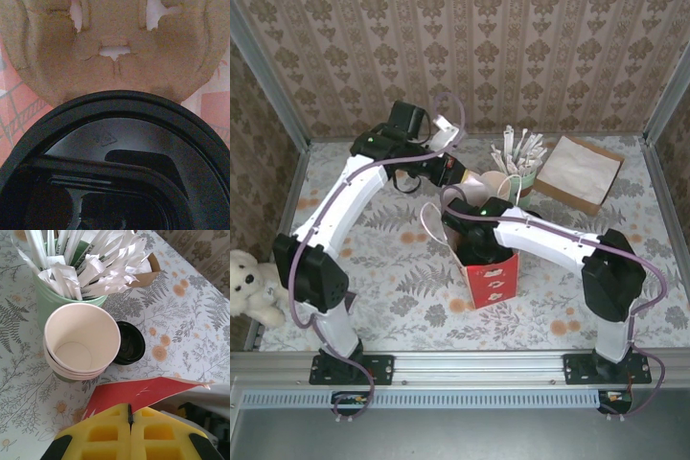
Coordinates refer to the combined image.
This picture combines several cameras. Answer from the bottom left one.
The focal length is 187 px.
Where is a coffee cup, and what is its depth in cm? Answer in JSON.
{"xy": [82, 342], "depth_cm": 31.4}
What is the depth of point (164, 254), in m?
0.575
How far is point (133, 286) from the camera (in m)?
0.477
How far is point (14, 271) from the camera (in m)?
0.378
